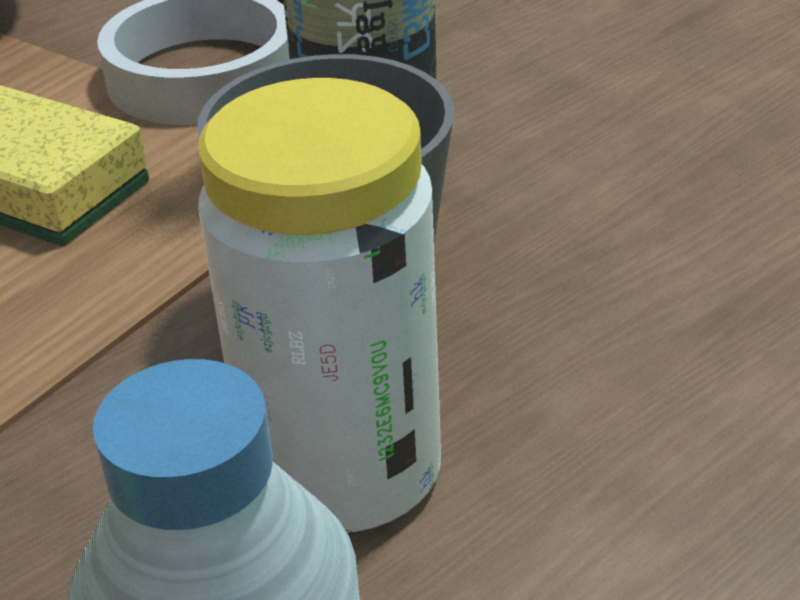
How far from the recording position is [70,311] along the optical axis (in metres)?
0.485

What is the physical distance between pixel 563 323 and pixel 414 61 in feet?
0.404

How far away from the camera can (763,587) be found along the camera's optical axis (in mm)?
374

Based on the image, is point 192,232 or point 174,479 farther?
point 192,232

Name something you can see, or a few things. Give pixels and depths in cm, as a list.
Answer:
- jar (329, 286): 33.3 cm

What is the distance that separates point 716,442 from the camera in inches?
16.56

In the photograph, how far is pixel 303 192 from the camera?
12.53 inches

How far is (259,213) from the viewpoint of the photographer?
0.324m

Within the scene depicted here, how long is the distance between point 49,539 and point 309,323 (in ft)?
0.405

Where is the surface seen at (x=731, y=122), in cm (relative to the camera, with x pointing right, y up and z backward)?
(14.6, 7.8, -57.5)

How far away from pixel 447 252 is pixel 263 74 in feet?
0.339

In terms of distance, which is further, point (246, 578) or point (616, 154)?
point (616, 154)

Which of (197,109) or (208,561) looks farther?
(197,109)

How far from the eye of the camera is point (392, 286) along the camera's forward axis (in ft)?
1.120

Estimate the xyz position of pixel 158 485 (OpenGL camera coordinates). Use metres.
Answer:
(-0.040, -0.031, -0.218)

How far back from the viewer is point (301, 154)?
0.330m

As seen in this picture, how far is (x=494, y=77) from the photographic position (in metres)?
0.617

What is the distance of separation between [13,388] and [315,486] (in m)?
0.134
